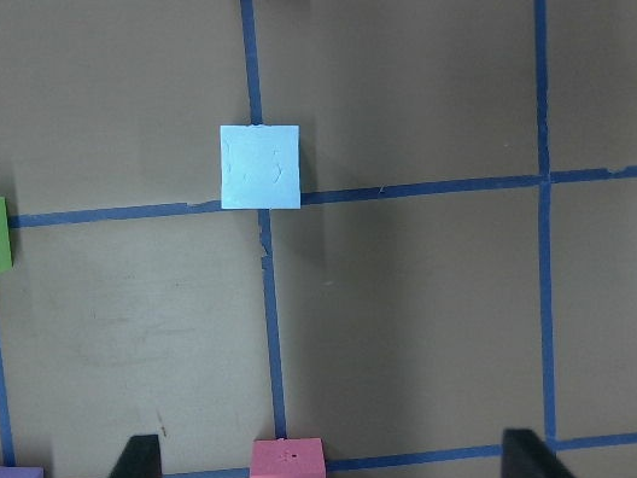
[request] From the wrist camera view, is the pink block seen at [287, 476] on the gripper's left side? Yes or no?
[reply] Yes
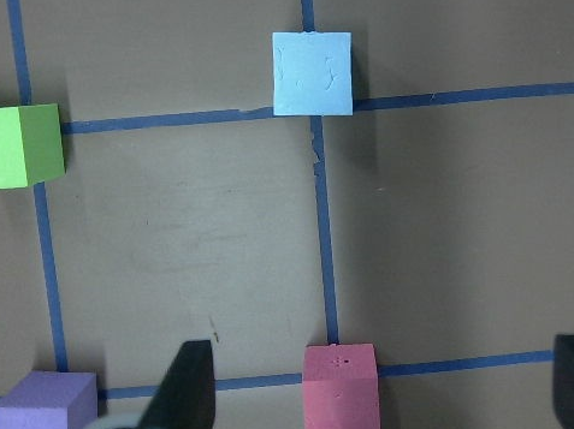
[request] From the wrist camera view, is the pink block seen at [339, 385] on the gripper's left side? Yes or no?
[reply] Yes
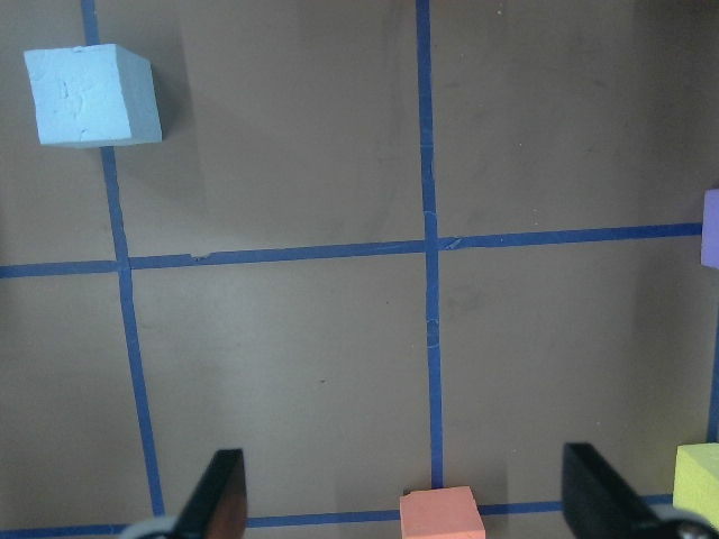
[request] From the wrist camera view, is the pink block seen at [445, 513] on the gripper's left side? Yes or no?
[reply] No
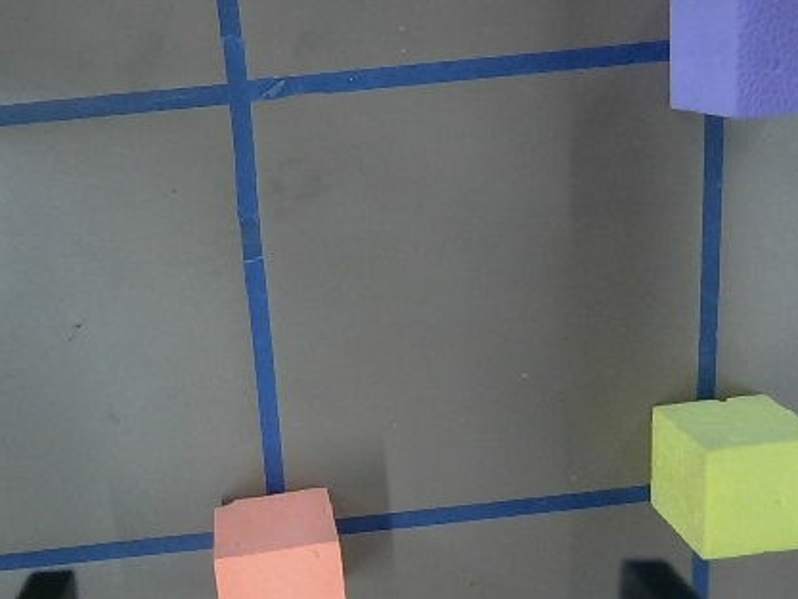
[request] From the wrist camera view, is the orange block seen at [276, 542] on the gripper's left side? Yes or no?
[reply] Yes
